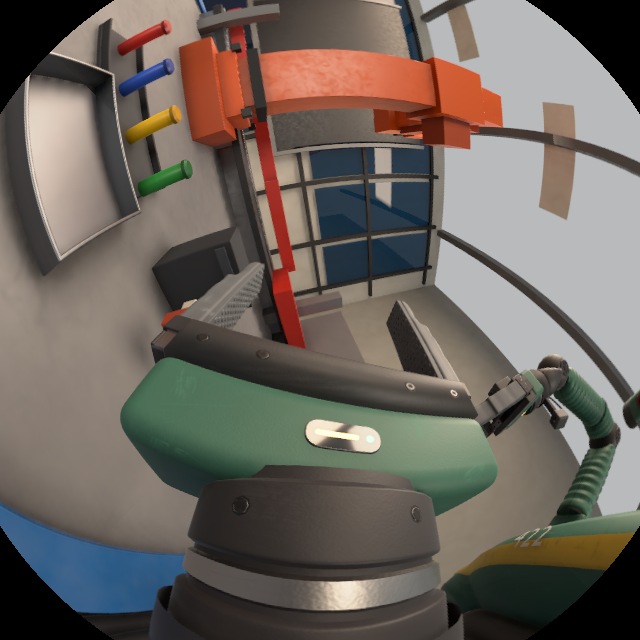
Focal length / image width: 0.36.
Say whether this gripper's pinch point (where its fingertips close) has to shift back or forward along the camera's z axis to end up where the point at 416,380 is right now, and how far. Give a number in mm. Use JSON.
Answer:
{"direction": "back", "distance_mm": 108}

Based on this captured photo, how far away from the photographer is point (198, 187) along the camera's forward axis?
0.490 meters

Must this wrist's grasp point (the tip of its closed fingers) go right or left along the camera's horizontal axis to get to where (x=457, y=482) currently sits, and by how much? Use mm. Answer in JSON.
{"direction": "right", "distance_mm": 30}

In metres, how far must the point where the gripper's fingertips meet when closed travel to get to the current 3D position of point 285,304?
0.851

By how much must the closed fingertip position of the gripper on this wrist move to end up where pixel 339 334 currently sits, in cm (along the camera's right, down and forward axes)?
(10.7, 10.6, 115.3)

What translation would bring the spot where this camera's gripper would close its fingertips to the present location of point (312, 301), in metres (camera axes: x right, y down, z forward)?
(-0.048, -0.081, 1.078)

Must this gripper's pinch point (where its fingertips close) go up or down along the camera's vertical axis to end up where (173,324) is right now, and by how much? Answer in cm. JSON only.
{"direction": "down", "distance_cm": 2.3}

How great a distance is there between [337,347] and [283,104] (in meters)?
1.163

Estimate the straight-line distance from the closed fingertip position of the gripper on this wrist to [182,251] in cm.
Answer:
24.7

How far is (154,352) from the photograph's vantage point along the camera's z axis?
70 mm

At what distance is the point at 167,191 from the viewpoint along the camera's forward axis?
31.8 centimetres

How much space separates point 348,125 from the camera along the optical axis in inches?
94.89

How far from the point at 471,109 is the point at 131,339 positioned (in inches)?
48.56

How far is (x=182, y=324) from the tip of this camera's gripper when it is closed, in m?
0.122

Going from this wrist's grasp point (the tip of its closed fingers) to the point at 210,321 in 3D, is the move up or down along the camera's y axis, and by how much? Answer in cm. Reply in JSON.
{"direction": "down", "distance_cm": 2.1}

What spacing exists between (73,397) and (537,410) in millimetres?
4094

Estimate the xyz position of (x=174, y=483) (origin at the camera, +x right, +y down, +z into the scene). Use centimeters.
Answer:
(-4.6, 5.2, 4.9)

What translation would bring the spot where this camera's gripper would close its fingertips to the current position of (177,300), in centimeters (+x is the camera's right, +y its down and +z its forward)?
(-22.4, -0.9, 11.9)

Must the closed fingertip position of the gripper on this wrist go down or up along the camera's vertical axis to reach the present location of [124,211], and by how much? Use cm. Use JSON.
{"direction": "up", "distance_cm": 11.2}

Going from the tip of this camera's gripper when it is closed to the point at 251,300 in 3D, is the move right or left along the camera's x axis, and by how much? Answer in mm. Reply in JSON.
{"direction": "left", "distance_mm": 57}
